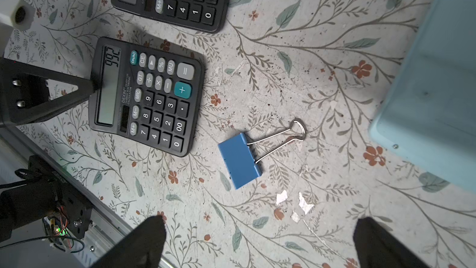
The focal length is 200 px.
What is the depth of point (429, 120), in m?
0.15
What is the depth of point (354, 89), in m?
0.20
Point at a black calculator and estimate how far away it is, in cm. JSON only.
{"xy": [144, 104], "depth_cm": 27.4}
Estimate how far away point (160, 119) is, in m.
0.27
